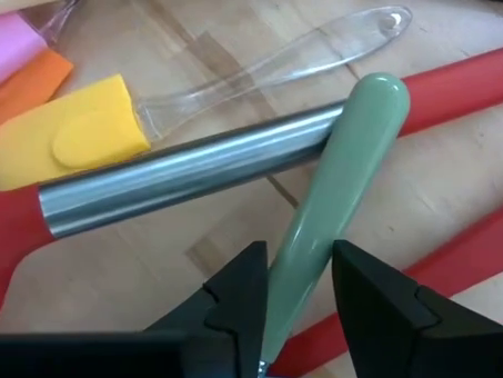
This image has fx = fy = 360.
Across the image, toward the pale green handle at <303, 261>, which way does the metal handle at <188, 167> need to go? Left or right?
Right.
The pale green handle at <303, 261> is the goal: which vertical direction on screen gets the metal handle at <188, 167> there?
Down.
